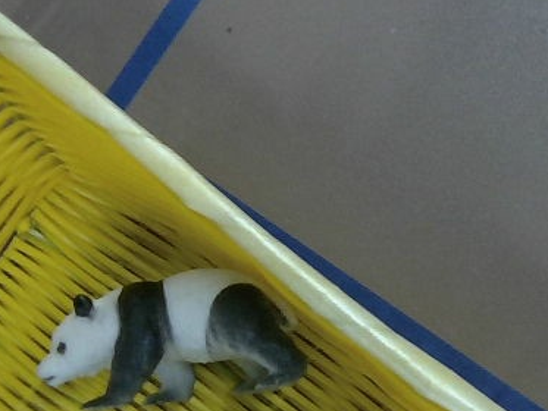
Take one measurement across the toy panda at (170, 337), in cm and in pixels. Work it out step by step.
Actual size ≈ 8.1 cm
Edges: (51, 351), (293, 323)
Size in the image = √((293 − 51)² + (351 − 323)²) = 244 px
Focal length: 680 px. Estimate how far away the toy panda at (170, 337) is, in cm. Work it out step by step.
Depth = focal length × actual size ÷ size in the image = 680 × 8.1 ÷ 244 = 22.6 cm
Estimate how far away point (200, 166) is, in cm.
26.2
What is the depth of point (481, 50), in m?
0.260
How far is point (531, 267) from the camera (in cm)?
26.0
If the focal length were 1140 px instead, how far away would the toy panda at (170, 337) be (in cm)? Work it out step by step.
Depth = focal length × actual size ÷ size in the image = 1140 × 8.1 ÷ 244 = 37.8 cm
